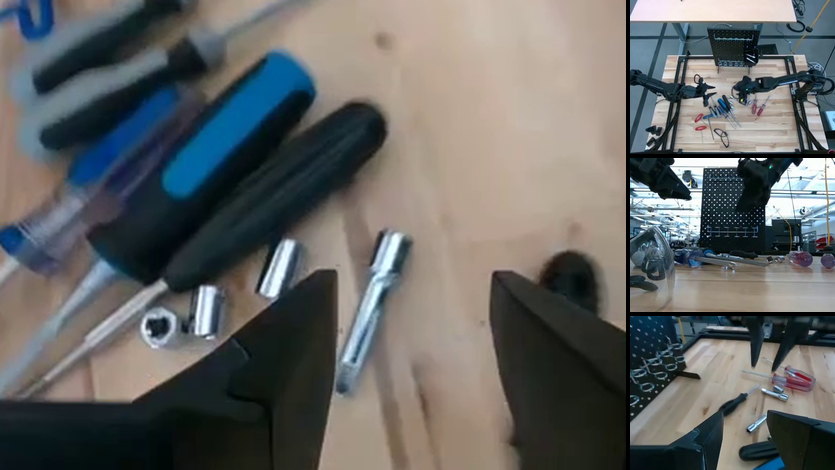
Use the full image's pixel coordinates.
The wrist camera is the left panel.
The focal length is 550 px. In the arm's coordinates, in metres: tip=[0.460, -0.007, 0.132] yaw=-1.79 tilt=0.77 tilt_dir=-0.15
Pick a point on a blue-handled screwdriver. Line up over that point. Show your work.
Blue-handled screwdriver: pixel (203, 156)
Spot straight below the gripper: (409, 364)
Error right in the picture ≈ -0.085 m
Error up in the picture ≈ 0.079 m
Picture right, in the arm's axes = (cos(yaw), sin(yaw)) = (cos(-1.79), sin(-1.79)) = (-0.217, -0.976)
Picture up, in the arm's axes = (-sin(yaw), cos(yaw)) = (0.976, -0.217)
Move = error right · picture right + error up · picture up = -0.085 · (-0.217, -0.976) + 0.079 · (0.976, -0.217) = (0.096, 0.066) m
New position = tip + move = (0.460, -0.007) + (0.096, 0.066) = (0.556, 0.059) m
Length of the move = √(0.096² + 0.066²) = 0.116 m
Lined up before the move (within 0.02 m)? 0.116 ≥ 0.02, so no
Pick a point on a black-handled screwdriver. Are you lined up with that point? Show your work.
Black-handled screwdriver: pixel (265, 192)
Spot straight below the gripper: (409, 364)
Error right in the picture ≈ -0.060 m
Error up in the picture ≈ 0.067 m
Picture right, in the arm's axes = (cos(yaw), sin(yaw)) = (cos(-1.79), sin(-1.79)) = (-0.217, -0.976)
Picture up, in the arm's axes = (-sin(yaw), cos(yaw)) = (0.976, -0.217)
Move = error right · picture right + error up · picture up = -0.060 · (-0.217, -0.976) + 0.067 · (0.976, -0.217) = (0.078, 0.044) m
New position = tip + move = (0.460, -0.007) + (0.078, 0.044) = (0.538, 0.037) m
Length of the move = √(0.078² + 0.044²) = 0.090 m
Lined up (within 0.02 m)? 0.090 ≥ 0.02, so no
